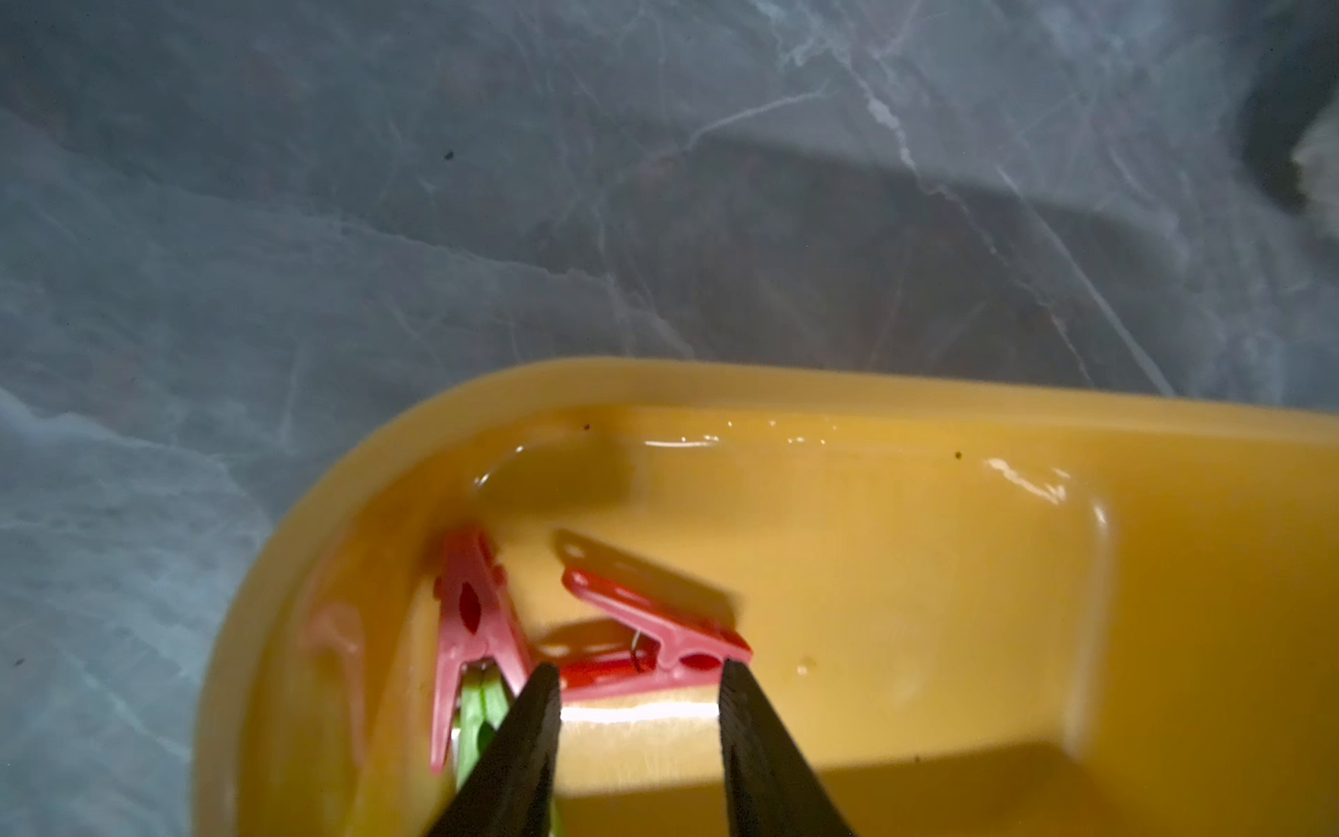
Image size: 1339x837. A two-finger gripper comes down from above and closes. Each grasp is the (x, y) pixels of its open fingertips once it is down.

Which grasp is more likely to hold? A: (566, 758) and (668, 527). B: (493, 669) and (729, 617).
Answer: A

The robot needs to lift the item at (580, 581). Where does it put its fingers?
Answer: [[582, 743], [660, 543]]

